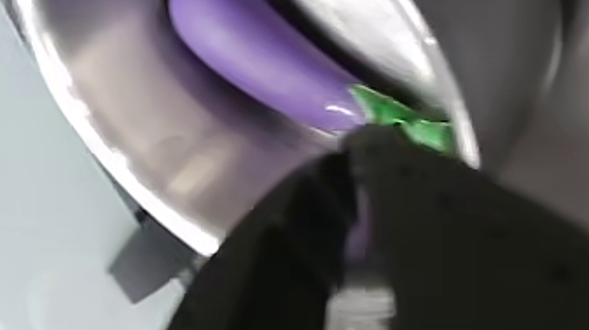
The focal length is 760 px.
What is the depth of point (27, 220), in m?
0.50
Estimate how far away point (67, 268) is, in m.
0.53
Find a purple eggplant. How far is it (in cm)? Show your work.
Pixel: (233, 28)
Edge pixels: (238, 86), (292, 26)
Apparent size = sqrt((292 - 238)^2 + (86 - 26)^2) = 81 px
Actual size ≈ 3.6 cm
Depth = focal length * actual size / apparent size = 760 * 3.6 / 81 = 33.8 cm
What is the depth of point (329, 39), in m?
0.33
